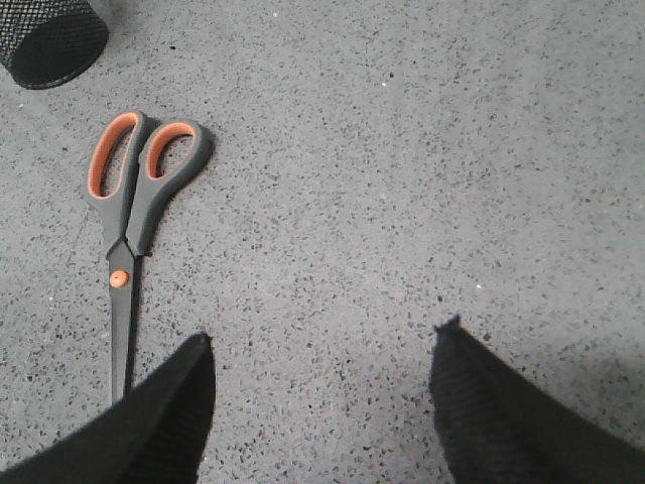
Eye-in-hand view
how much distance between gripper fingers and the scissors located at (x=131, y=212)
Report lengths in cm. About 22 cm
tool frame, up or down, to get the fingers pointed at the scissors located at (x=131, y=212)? Down
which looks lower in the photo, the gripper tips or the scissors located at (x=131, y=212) The gripper tips
